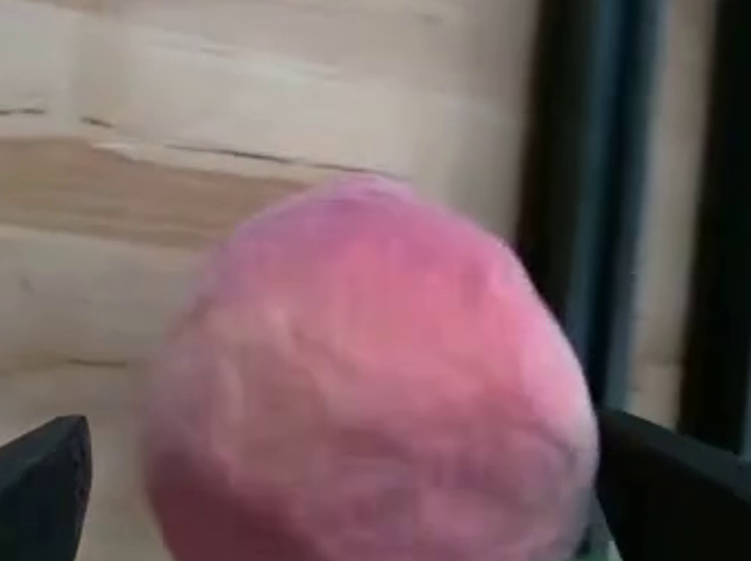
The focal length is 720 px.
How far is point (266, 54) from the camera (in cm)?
15.2
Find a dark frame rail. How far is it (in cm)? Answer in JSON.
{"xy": [716, 183], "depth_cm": 18.8}
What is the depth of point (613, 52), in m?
0.164
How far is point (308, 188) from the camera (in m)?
0.155
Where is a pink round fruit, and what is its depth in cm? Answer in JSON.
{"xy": [364, 419], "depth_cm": 8.3}
